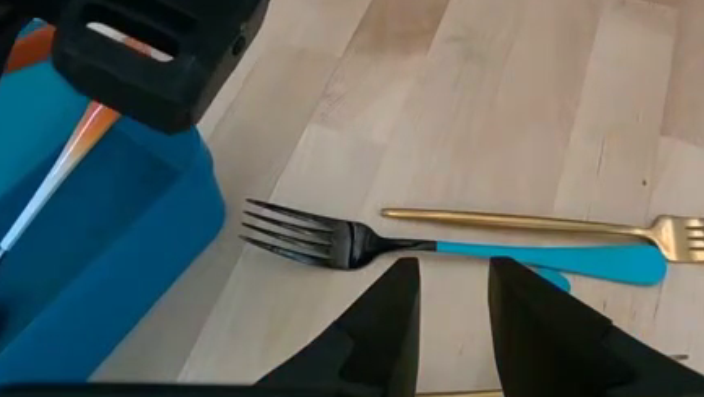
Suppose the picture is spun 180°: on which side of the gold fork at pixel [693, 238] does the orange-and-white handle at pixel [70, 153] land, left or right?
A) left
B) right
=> B)
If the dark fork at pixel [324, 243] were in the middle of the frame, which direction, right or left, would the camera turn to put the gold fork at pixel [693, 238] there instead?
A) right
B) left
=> A)
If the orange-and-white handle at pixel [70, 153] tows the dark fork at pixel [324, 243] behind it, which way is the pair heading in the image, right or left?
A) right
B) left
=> B)
